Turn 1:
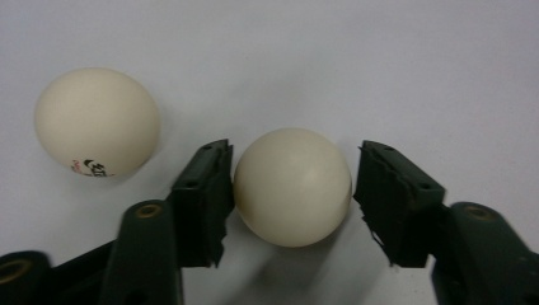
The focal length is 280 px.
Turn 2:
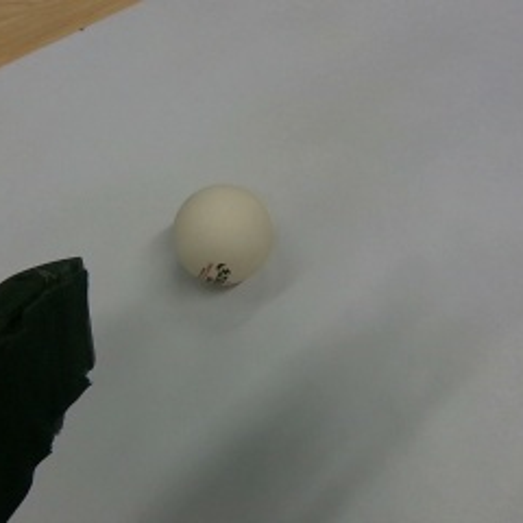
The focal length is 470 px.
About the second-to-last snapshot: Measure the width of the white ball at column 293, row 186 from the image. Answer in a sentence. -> That'd be about 3.6 cm.
